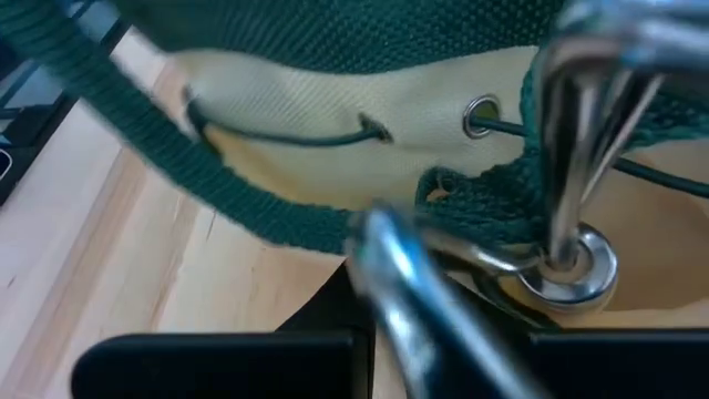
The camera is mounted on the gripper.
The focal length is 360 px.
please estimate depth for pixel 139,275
~0.193 metres.

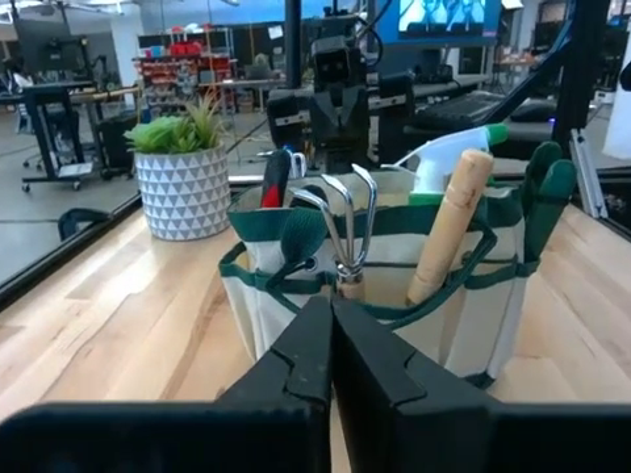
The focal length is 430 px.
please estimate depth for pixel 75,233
~0.521 metres.

